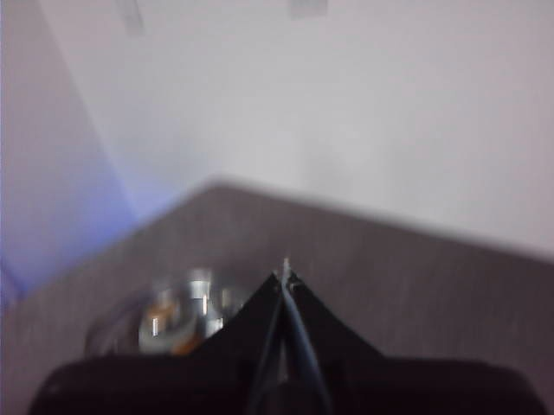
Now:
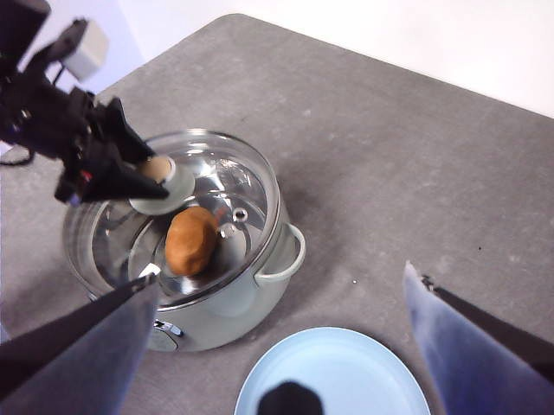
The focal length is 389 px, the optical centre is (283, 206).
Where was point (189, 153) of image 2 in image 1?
[192, 294]
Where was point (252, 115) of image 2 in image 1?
[242, 260]
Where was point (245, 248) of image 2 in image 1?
hidden
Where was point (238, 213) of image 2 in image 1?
hidden
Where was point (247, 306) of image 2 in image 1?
out of view
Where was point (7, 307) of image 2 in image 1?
out of view
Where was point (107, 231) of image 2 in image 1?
hidden
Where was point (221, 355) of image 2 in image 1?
out of view
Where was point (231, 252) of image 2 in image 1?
hidden
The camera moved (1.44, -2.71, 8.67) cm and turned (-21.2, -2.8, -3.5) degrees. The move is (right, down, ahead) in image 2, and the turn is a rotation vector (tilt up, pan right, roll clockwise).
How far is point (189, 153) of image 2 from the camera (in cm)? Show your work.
Match in image 1: (192, 294)
Lens distortion: small
With the camera's turn undone = (192, 294) rotated by (21.2, 2.8, 3.5) degrees = (212, 143)
Disparity in x = 212 - 189 = 23 px
Pixels from centre = 212 - 283 = -71 px
Depth = (focal length * move right - pixels from centre * move ahead) / disparity = (389 * 1.44 - (-71) * 8.67) / 23 = (560.16 - (-615.57)) / 23 = 1175.73 / 23 = 51.1 cm
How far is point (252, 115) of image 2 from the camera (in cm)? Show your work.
Match in image 1: (242, 260)
Lens distortion: small
With the camera's turn undone = (242, 260) rotated by (21.2, 2.8, 3.5) degrees = (262, 112)
Disparity in x = 262 - 252 = 10 px
Pixels from centre = 262 - 283 = -21 px
Depth = (focal length * move right - pixels from centre * move ahead) / disparity = (389 * 1.44 - (-21) * 8.67) / 10 = (560.16 - (-182.07)) / 10 = 742.23 / 10 = 74.2 cm
